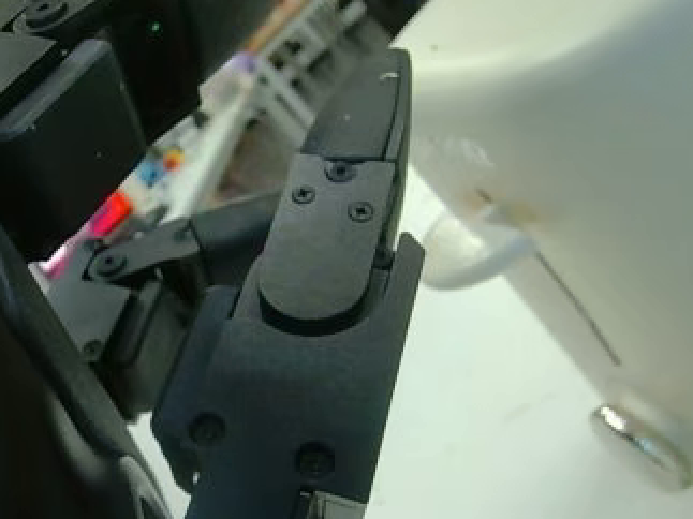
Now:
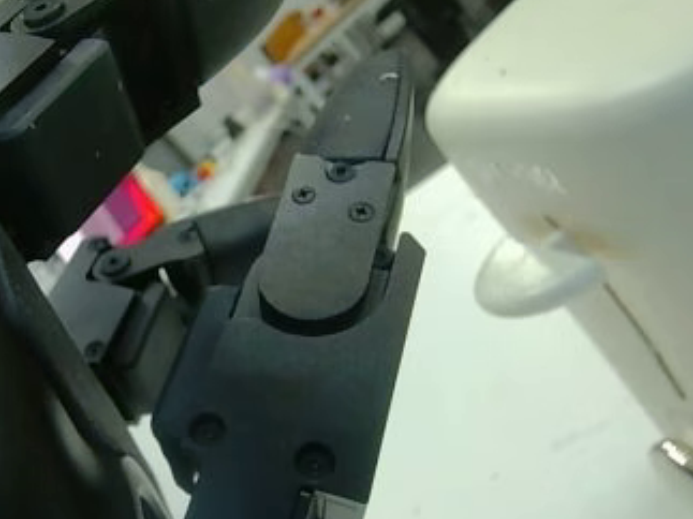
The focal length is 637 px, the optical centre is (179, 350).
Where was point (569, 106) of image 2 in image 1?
[493, 76]
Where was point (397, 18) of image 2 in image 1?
[358, 5]
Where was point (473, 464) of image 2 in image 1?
[430, 440]
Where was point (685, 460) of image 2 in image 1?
[622, 424]
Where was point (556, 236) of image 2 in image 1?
[489, 210]
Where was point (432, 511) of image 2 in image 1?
[392, 488]
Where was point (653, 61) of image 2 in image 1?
[568, 28]
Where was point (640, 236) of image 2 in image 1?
[566, 205]
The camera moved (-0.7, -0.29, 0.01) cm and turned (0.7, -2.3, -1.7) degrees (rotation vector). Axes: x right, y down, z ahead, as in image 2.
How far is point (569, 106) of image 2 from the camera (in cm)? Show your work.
Same point in image 1: (493, 76)
Lens distortion: small
With the camera's turn undone = (493, 76) rotated by (-0.7, 2.3, 1.7) degrees = (532, 89)
Shift in x = 532 − 569 = -37 px
Pixels from centre = 532 − 179 = 353 px
Depth = (focal length × move right − pixels from centre × move ahead) ÷ shift = (637 × (-0.7) − 353 × 0.01) ÷ (-37) = (-445.9 − 3.53) ÷ (-37) = -449.43 ÷ (-37) = 12.1 cm
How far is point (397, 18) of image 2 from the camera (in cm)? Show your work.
Same point in image 1: (358, 5)
Lens distortion: small
With the camera's turn undone = (358, 5) rotated by (-0.7, 2.3, 1.7) degrees = (395, 17)
Shift in x = 395 − 397 = -2 px, too small to triangulate
Depth by eye ≈ 313.3 cm
